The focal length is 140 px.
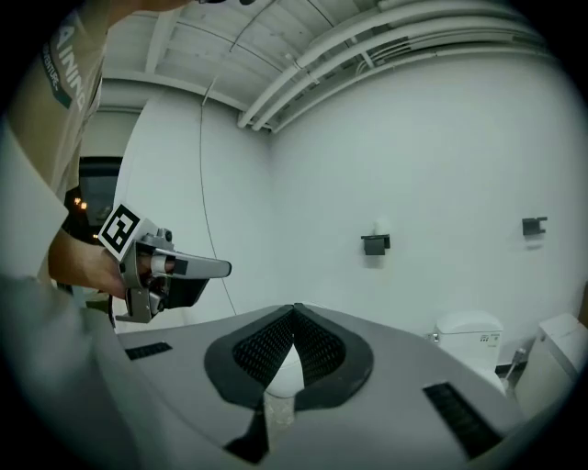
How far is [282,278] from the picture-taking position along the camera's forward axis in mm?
1569

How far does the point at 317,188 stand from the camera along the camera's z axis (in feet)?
4.031

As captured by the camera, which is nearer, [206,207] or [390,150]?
[390,150]

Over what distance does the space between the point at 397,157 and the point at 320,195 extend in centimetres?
68.3

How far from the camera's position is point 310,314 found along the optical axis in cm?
9.3

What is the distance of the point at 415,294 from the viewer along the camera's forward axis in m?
0.694

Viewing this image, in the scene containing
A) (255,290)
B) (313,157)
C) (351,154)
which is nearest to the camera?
(351,154)

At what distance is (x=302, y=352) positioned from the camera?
86mm

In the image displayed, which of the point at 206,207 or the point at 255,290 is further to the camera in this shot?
the point at 255,290

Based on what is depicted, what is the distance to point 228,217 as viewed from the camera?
1260 mm

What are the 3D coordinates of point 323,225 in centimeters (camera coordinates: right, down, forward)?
(25.0, -7.5, 119.0)

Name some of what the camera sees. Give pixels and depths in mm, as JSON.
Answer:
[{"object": "holder", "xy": [374, 242], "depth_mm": 819}]

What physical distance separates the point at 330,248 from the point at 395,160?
32.93 inches

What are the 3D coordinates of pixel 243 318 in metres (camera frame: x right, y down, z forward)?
(-0.035, 0.058, 0.084)

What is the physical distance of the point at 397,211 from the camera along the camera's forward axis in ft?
2.592

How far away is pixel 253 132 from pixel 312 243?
1.609m

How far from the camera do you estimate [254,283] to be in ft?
4.532

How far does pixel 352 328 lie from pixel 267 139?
2.186 meters
